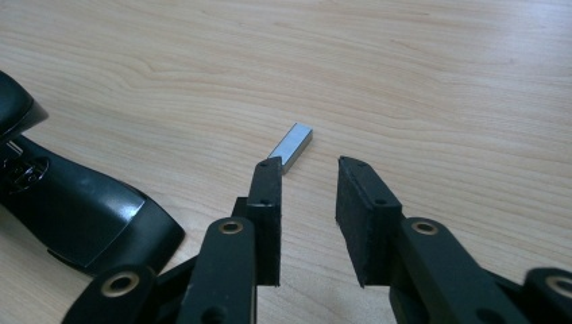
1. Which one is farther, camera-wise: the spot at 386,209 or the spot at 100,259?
the spot at 100,259
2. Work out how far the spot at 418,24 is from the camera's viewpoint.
about 27.8 centimeters
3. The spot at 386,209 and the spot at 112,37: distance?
about 34.3 centimeters
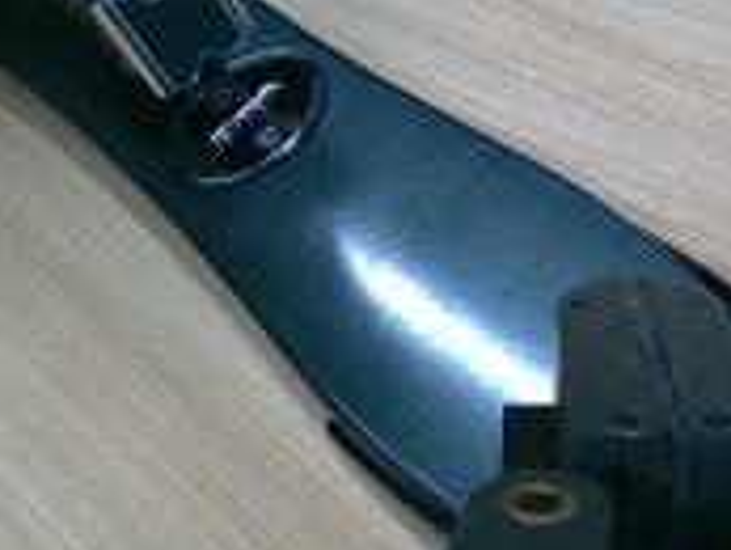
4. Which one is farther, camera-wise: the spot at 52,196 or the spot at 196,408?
the spot at 52,196
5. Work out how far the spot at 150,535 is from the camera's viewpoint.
about 14.2 centimeters
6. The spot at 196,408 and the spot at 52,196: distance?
about 6.0 centimeters
